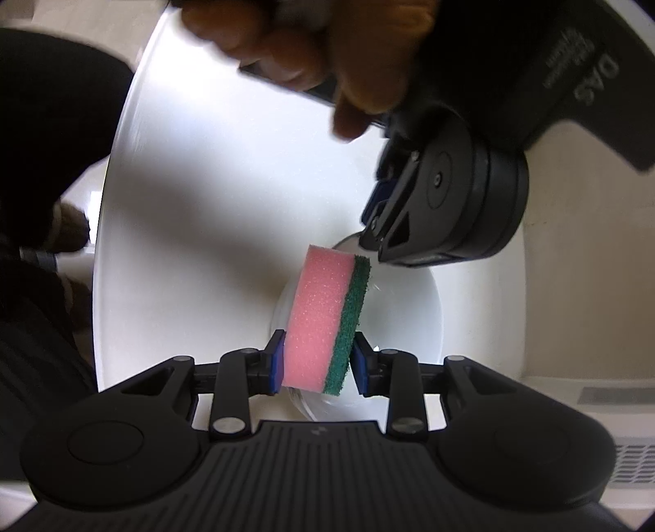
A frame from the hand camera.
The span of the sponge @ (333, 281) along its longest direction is 0.065m.
